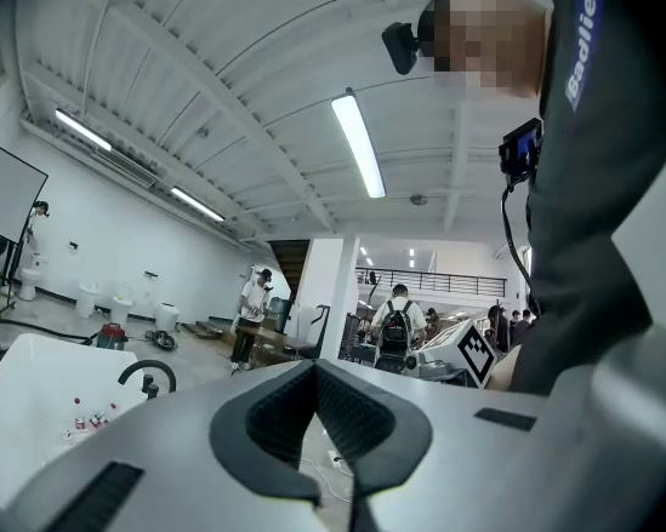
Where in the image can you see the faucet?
(149, 377)

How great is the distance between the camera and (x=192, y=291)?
3980mm

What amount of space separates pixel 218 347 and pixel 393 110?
4752 mm

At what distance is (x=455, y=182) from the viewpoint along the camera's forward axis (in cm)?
181.1

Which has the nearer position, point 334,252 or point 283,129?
point 283,129

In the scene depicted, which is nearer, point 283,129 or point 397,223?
point 283,129

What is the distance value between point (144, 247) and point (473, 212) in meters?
6.328

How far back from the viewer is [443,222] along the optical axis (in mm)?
2729

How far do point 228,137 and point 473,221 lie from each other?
3807 millimetres

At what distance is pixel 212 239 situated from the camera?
14.853 feet

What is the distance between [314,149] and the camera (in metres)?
2.008

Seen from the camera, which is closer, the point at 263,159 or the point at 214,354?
the point at 263,159

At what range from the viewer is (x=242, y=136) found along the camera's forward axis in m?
1.854

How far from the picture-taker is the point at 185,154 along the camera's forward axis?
2.107 m

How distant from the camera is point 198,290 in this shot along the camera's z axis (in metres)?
4.151

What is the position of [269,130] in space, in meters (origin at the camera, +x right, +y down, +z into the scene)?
(-0.690, -1.587, 1.768)

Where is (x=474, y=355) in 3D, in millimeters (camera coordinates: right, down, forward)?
(172, 104, 179)

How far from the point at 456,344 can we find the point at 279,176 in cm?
291.8
